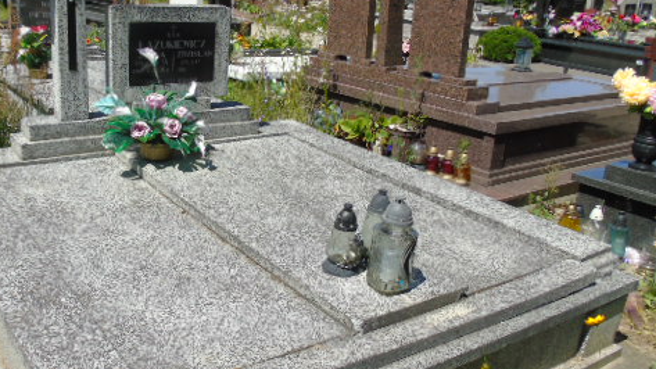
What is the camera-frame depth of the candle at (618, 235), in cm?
331.3
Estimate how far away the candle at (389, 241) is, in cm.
204.3
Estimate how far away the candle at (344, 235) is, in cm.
218.5
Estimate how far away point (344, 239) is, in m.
2.12
